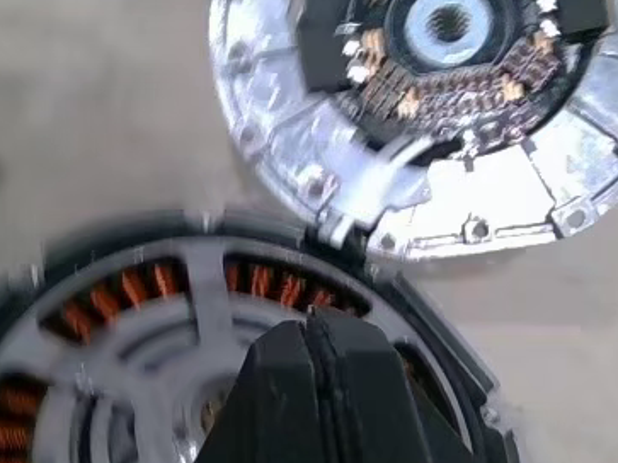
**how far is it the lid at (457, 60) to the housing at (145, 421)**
That's roughly 90 millimeters.

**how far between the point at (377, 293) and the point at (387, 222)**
The distance is about 15 millimeters.

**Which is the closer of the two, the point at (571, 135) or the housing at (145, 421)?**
The nearer one is the housing at (145, 421).

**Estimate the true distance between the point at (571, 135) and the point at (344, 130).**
Best guess: 42 millimeters.

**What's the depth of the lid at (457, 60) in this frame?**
About 138 millimeters.

